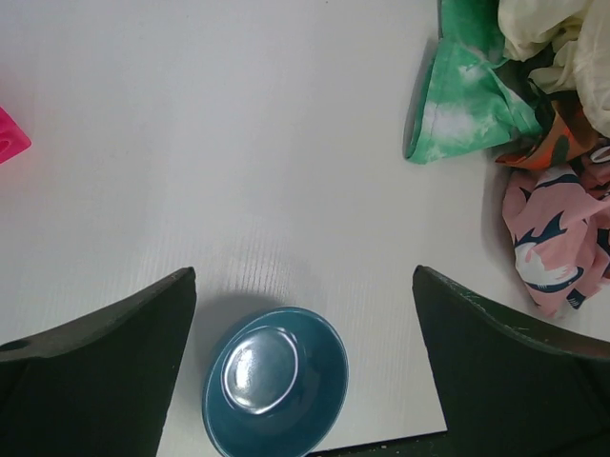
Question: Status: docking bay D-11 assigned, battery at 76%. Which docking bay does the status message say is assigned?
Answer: D-11

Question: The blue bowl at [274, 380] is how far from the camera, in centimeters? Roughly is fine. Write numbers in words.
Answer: Thirty-one centimetres

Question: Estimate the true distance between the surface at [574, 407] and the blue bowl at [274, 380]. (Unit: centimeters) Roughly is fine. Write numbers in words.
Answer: Twenty-eight centimetres

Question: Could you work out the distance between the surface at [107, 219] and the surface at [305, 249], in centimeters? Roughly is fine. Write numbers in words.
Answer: Sixteen centimetres

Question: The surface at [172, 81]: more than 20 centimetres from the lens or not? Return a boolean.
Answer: True

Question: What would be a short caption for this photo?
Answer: Gripper above a tabletop with container and fabrics

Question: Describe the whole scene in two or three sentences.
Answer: A camera looks down at a pale, smooth surface with two dark gripper fingers reaching in from the lower left and lower right. A blue-teal bowl or cup sits between the fingers, and a pile of crumpled fabrics in green, cream, orange and patterned pink lies at the upper right. Part of a bright pink object shows at the left edge.

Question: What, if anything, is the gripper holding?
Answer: The gripper does not appear to be holding anything; its fingers are open.

